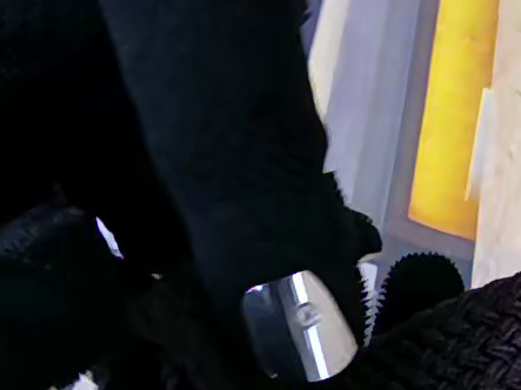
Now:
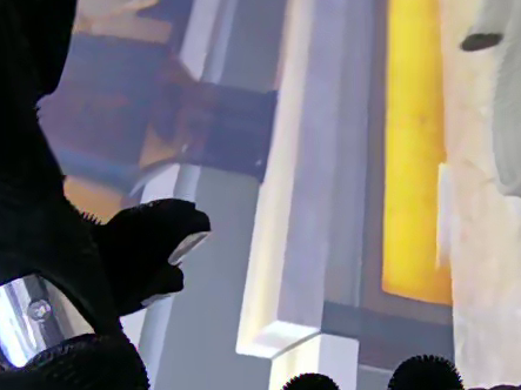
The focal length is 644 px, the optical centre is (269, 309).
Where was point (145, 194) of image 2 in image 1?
hidden
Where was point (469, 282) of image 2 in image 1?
[498, 219]
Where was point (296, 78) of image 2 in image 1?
out of view
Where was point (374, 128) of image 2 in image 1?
[421, 41]
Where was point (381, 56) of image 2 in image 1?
out of view
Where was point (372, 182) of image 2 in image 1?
[411, 100]
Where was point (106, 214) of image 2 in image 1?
hidden
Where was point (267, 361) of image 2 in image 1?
hidden
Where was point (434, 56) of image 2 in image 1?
out of view
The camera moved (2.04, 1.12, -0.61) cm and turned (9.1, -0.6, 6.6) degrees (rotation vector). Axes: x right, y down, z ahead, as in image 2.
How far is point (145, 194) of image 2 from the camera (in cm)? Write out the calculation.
Same point in image 1: hidden, so can't triangulate
Depth ≈ 56.0 cm
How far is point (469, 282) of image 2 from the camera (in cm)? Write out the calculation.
Same point in image 1: (498, 219)
Lens distortion: small
Without the rotation = (498, 219) rotated by (-9.1, 0.6, -6.6) degrees = (497, 296)
Shift in x = 497 − 469 = 28 px
Pixels from centre = 497 − 269 = 228 px
Depth = (focal length × move right − pixels from centre × move ahead) / shift = (644 × 2.04 − 228 × (-0.61)) / 28 = (1313.76 − (-139.08)) / 28 = 1452.84 / 28 = 51.9 cm
